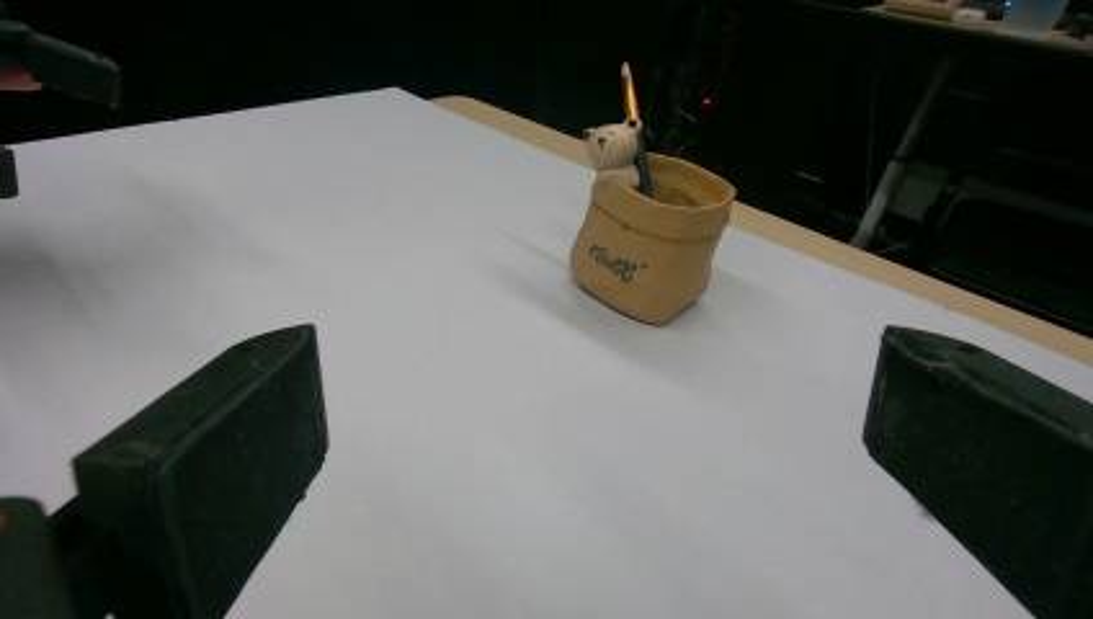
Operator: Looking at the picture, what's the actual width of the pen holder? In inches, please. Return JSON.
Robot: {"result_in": 3.0}
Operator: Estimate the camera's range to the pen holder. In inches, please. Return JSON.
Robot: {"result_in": 12.0}
